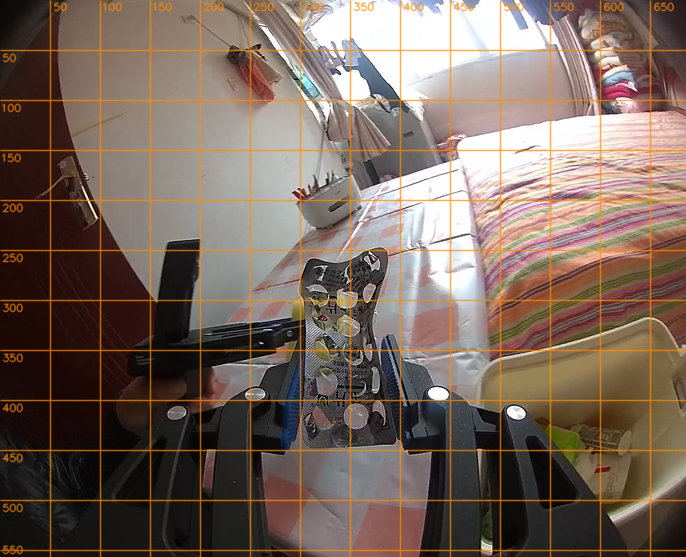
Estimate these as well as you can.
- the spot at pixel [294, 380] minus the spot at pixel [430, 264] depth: -31.0cm
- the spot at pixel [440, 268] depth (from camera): 37.3cm
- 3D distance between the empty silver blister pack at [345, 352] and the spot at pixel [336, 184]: 77.7cm
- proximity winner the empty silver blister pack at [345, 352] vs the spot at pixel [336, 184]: the empty silver blister pack at [345, 352]
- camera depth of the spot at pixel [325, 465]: 19.5cm
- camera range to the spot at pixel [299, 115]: 139.6cm
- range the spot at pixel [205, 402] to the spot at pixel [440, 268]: 34.5cm
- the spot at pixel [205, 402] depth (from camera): 19.5cm
